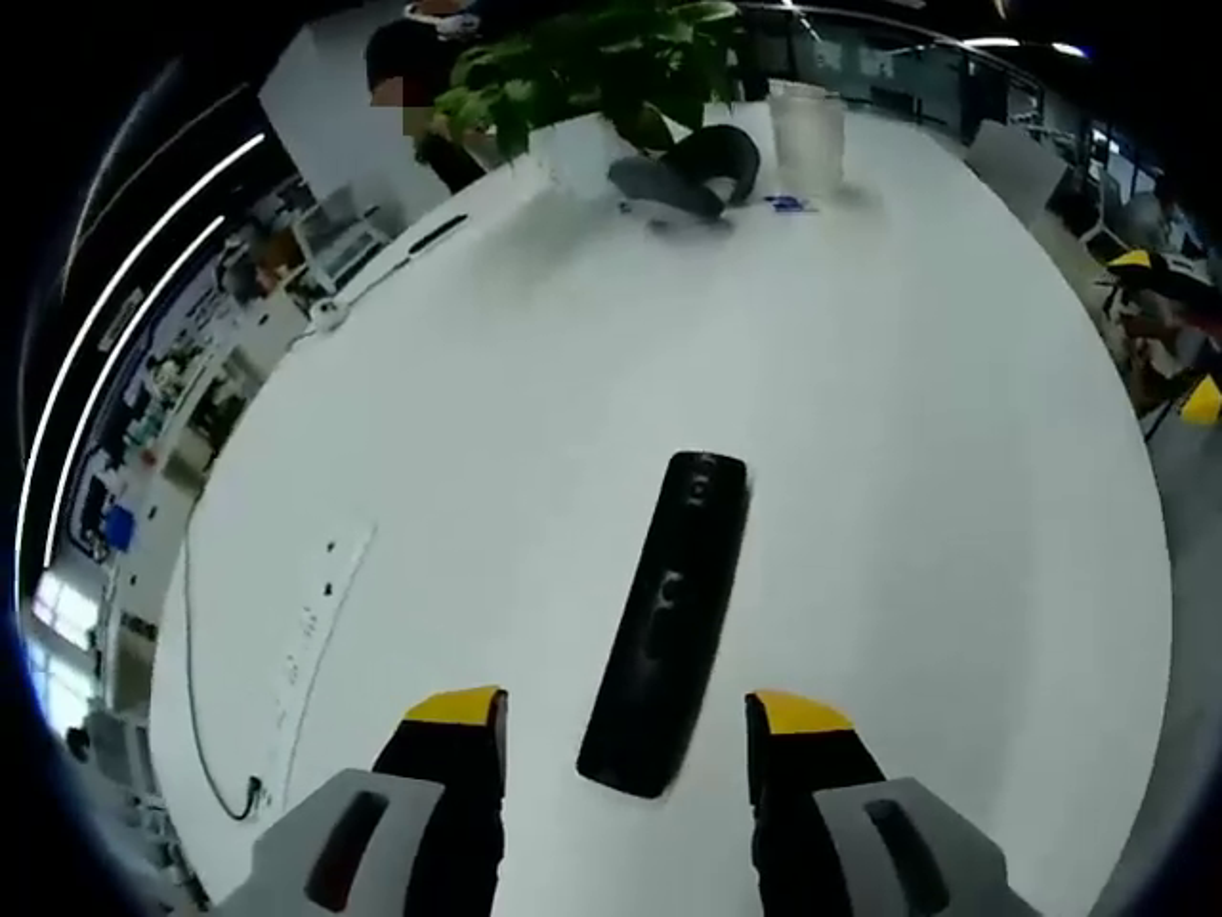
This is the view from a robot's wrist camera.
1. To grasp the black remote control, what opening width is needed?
Somewhere near 41 millimetres.
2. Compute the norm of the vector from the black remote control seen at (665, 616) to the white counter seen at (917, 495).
I get 138 millimetres.
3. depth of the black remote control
Around 158 millimetres.
